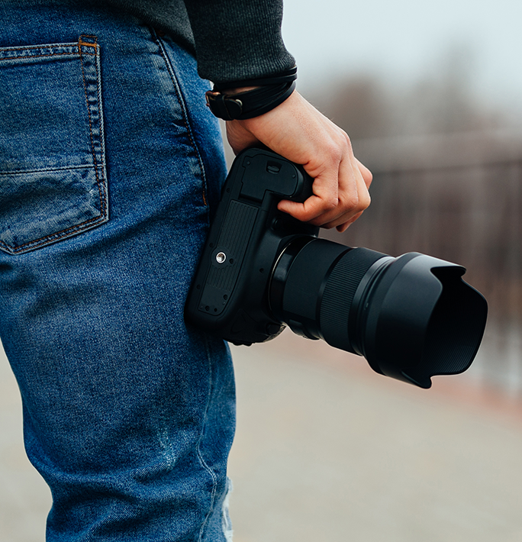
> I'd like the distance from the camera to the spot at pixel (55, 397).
0.643 m
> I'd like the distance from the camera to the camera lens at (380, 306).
0.652 m
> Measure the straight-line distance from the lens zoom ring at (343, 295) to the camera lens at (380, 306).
0.043 m
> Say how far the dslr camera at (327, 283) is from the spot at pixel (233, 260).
0.074 m
